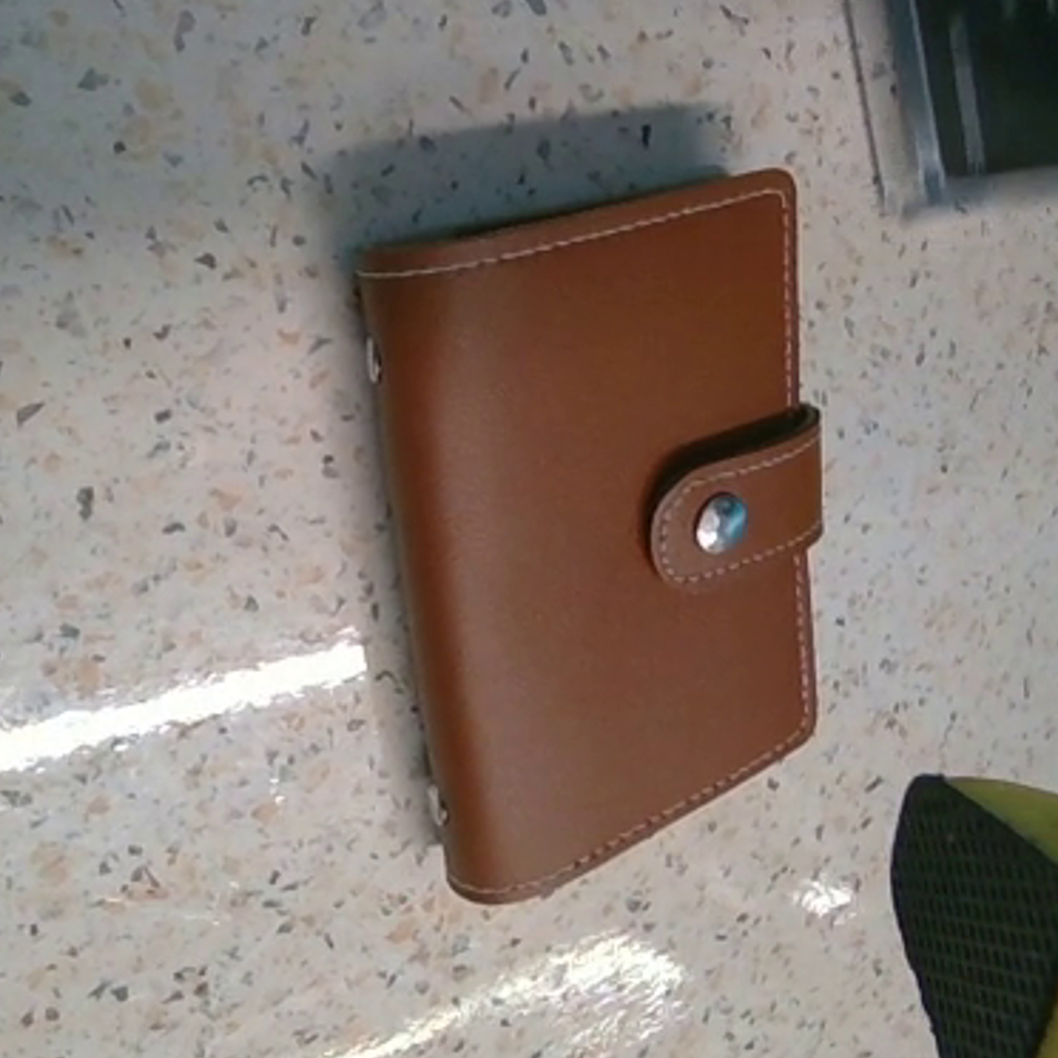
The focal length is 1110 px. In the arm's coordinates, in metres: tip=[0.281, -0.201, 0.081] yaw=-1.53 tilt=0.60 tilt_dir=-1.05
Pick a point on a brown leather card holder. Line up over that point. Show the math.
Brown leather card holder: at (598, 430)
Where the gripper would land: (161, 579)
Offset right in the image ≈ 0.060 m
Offset up in the image ≈ 0.018 m
Image right, in the arm's axes = (cos(yaw), sin(yaw)) = (cos(-1.53), sin(-1.53)) = (0.041, -0.999)
Image up, in the arm's axes = (-sin(yaw), cos(yaw)) = (0.999, 0.041)
Move = offset right × image right + offset up × image up = 0.060 × (0.041, -0.999) + 0.018 × (0.999, 0.041) = (0.020, -0.059) m
New position = tip + move = (0.281, -0.201) + (0.020, -0.059) = (0.301, -0.260) m
Length of the move = √(0.020² + (-0.059)²) = 0.062 m
Lined up before the move (within 0.02 m)? 0.062 ≥ 0.02, so no
